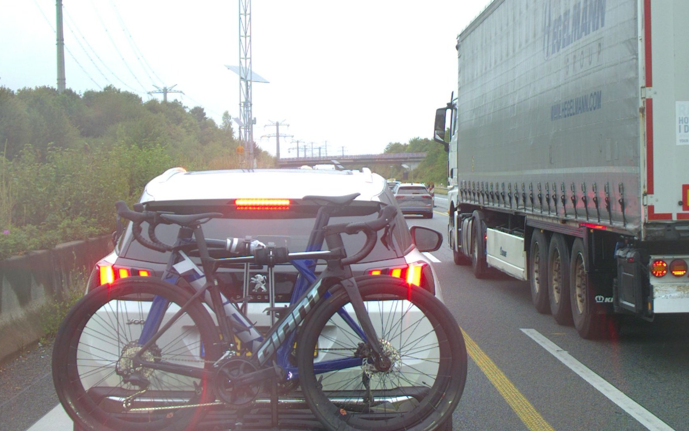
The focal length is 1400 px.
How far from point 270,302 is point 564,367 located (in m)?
5.86

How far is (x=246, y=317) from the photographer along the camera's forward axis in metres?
6.04

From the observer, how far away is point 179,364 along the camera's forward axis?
20.2 feet

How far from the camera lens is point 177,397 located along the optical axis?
6.14 m

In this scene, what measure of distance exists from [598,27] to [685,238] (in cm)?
289

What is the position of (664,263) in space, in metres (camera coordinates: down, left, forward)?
(0.36, -2.41, 10.60)

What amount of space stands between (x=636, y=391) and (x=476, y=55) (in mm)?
13549

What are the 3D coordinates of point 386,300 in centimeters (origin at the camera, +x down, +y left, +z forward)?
(34, -17, 562)

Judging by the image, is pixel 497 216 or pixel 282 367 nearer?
pixel 282 367

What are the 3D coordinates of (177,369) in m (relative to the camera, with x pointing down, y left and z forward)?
(0.68, 0.74, 6.21)

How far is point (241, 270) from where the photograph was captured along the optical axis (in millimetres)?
5767

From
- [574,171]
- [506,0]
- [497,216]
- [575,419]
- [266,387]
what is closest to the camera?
[266,387]

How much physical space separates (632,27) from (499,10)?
29.8 feet

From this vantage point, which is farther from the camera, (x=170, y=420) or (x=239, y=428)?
(x=239, y=428)

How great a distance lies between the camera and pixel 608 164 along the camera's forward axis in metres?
12.1

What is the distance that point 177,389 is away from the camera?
20.4ft

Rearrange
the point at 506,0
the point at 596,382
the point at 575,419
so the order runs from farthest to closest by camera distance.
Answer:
the point at 506,0 → the point at 596,382 → the point at 575,419

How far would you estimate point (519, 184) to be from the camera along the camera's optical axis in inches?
699

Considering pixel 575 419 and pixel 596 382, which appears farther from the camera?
pixel 596 382

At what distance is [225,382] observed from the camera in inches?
218

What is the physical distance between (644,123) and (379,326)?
16.5 ft

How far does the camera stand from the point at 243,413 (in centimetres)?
548

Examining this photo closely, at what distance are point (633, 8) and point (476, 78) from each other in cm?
1232
